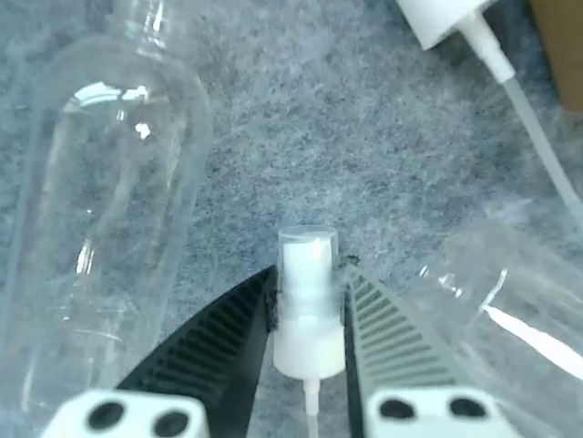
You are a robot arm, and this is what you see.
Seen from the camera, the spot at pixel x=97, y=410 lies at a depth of 7.6 cm.
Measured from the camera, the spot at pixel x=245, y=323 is 10.6 cm away.
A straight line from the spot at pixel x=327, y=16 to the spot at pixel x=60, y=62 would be 7.8 cm long.
